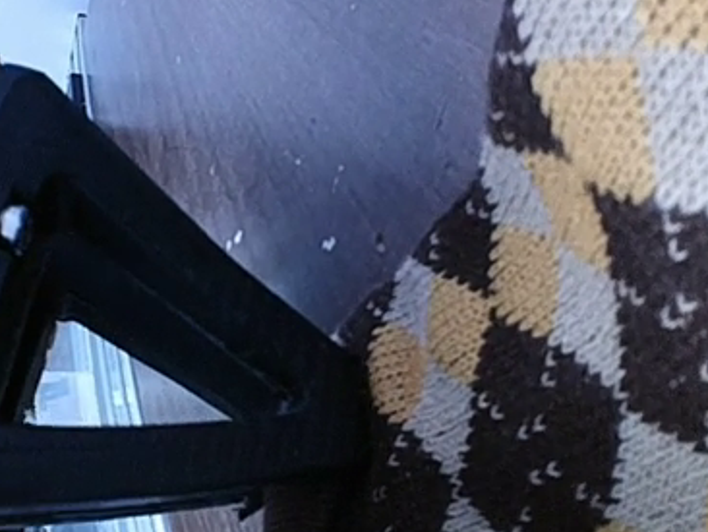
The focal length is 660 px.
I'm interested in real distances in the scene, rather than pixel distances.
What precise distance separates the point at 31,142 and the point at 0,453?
0.134 ft

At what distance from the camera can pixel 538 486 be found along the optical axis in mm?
66

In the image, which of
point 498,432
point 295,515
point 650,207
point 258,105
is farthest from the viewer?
point 258,105

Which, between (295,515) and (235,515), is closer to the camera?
(295,515)

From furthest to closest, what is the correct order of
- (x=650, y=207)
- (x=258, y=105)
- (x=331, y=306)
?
(x=258, y=105) → (x=331, y=306) → (x=650, y=207)

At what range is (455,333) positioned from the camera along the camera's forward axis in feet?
0.266

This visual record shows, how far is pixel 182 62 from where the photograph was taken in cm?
23.1

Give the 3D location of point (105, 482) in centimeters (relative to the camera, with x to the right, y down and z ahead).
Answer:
(-3.0, 2.7, 7.3)

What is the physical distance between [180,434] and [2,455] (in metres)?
0.025

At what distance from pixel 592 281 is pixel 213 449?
0.054 metres

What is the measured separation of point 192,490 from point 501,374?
4.2 cm

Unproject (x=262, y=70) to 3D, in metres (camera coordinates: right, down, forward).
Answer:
(-0.023, -0.051, 0.164)

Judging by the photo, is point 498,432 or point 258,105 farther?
point 258,105

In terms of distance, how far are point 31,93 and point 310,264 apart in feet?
0.232

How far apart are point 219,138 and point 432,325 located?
0.125 m

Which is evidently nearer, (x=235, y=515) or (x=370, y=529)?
(x=370, y=529)

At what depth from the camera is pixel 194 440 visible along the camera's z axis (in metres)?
0.084

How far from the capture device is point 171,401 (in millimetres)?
246

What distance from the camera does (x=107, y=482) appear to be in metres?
0.073

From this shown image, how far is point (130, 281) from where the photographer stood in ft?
0.317

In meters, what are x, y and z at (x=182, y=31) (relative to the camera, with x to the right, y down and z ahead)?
(-0.064, -0.089, 0.233)

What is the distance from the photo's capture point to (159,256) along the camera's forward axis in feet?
0.299

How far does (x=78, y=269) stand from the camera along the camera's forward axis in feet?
0.310
